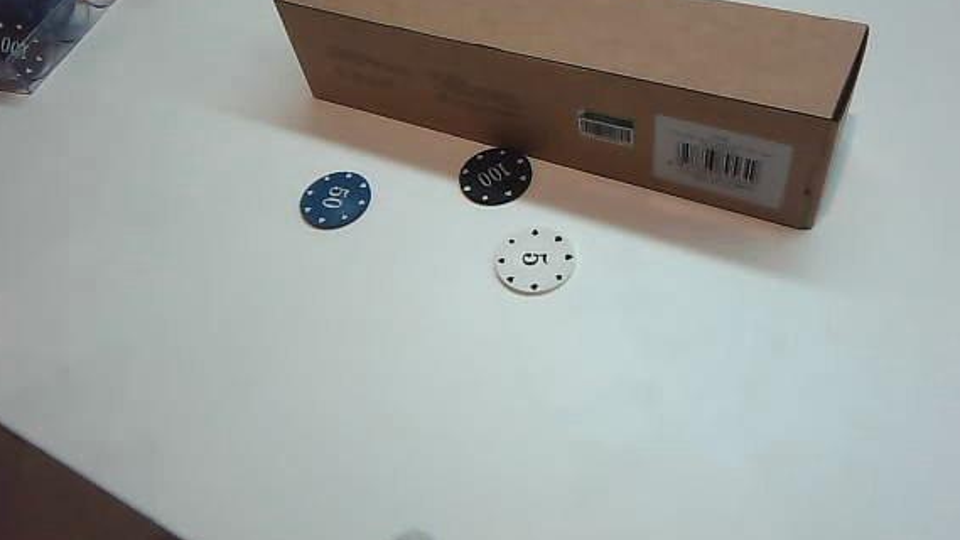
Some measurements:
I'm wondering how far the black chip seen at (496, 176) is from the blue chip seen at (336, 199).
3.4in
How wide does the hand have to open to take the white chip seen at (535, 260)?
1.5in
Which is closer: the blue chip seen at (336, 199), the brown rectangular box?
the brown rectangular box
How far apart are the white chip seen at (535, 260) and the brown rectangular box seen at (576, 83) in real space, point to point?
3.3in
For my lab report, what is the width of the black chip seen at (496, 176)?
1.5in
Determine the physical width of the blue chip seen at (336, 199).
1.5in
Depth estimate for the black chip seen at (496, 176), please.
15.9in
